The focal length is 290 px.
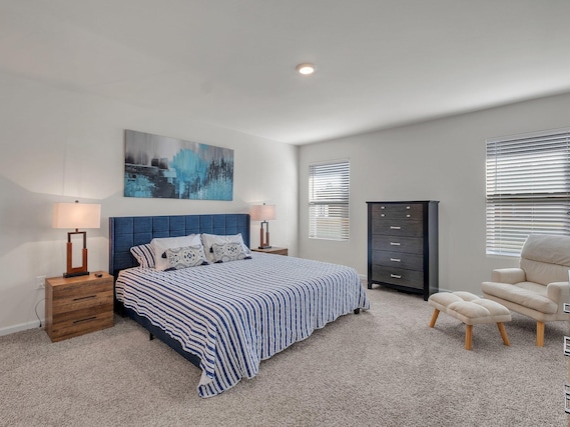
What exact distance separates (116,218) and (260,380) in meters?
2.58

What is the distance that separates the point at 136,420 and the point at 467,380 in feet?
7.39

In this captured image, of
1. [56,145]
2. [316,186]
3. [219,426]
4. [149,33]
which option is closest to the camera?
[219,426]

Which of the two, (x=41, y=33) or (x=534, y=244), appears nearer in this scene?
(x=41, y=33)

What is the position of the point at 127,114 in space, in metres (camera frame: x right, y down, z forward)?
(-2.00, -1.26, 3.76)

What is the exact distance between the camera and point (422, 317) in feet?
11.1

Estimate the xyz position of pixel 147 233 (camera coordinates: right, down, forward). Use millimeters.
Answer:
(-1766, 258, 3811)

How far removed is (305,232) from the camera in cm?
602

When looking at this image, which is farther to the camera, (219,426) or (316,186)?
(316,186)

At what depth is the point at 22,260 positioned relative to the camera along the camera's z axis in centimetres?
306

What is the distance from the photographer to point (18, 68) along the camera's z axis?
2825 millimetres

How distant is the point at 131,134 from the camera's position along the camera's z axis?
3762mm

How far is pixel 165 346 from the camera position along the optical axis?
2737mm

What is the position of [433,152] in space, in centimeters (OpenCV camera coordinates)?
(220, -91, 434)

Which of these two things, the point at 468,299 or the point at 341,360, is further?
the point at 468,299

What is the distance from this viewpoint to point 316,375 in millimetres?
2232

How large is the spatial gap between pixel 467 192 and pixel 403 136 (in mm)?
1289

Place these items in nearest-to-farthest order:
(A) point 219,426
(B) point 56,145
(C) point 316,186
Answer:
(A) point 219,426
(B) point 56,145
(C) point 316,186

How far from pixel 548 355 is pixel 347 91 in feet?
10.2

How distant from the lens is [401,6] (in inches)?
75.7

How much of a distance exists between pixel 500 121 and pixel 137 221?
4.81m

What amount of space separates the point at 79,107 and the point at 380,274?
4.52 m

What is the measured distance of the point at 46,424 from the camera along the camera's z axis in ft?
5.75
